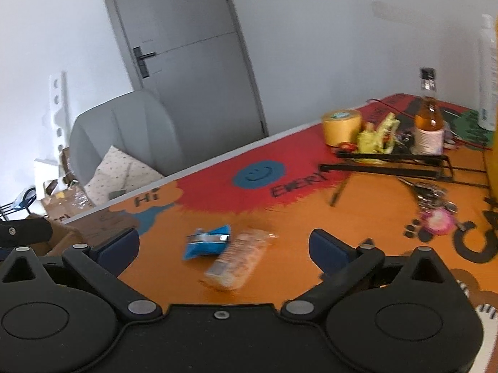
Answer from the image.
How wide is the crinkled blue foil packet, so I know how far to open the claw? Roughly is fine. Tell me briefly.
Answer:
3 cm or so.
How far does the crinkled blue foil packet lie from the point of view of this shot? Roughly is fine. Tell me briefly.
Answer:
Around 31 cm.
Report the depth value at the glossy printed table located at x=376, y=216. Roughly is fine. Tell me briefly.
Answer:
About 29 cm.
